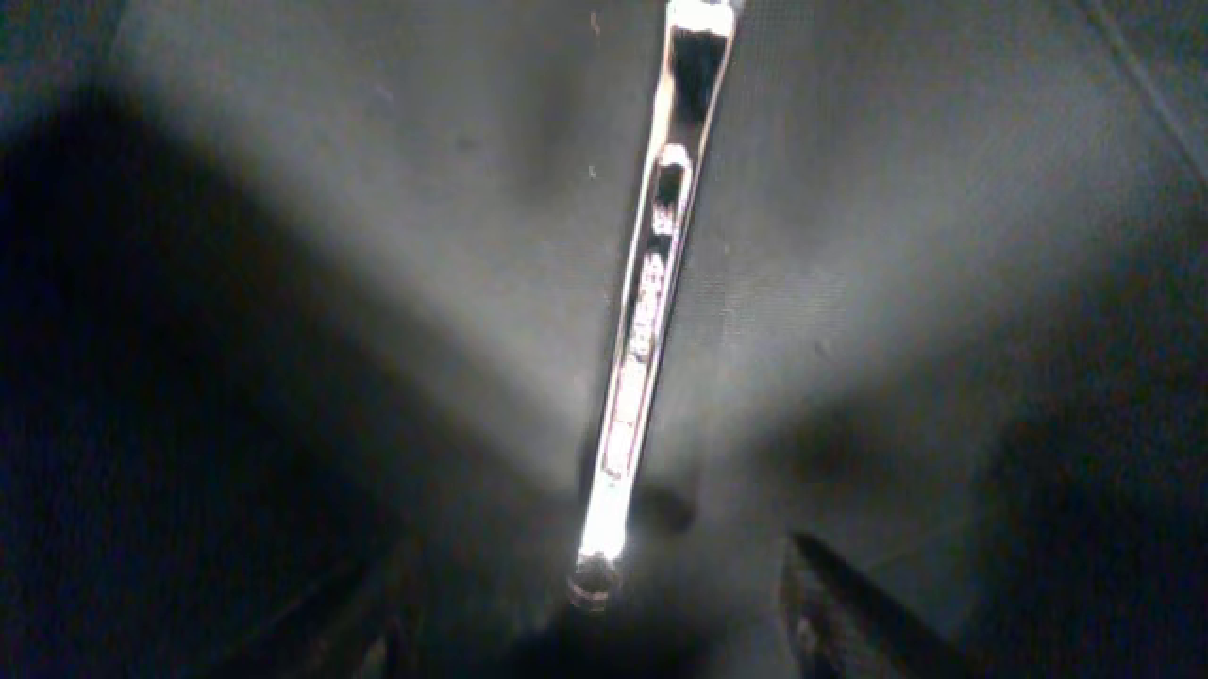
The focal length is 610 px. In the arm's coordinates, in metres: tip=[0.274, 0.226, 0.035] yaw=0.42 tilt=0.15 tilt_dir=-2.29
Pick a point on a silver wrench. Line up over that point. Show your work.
Silver wrench: pixel (686, 40)
Spot straight below the gripper: (627, 402)
Gap right in the image ≈ 0.009 m
Gap up in the image ≈ 0.072 m
Image right, in the arm's axes = (cos(yaw), sin(yaw)) = (cos(0.42), sin(0.42)) = (0.913, 0.408)
Image up, in the arm's axes = (-sin(yaw), cos(yaw)) = (-0.408, 0.913)
Move = gap right · image right + gap up · image up = 0.009 · (0.913, 0.408) + 0.072 · (-0.408, 0.913) = (-0.021, 0.069) m
New position = tip + move = (0.274, 0.226) + (-0.021, 0.069) = (0.253, 0.295) m
Distance to move = √((-0.021)² + 0.069²) = 0.072 m
Lined up before moving (within 0.02 m)? 0.072 ≥ 0.02, so no
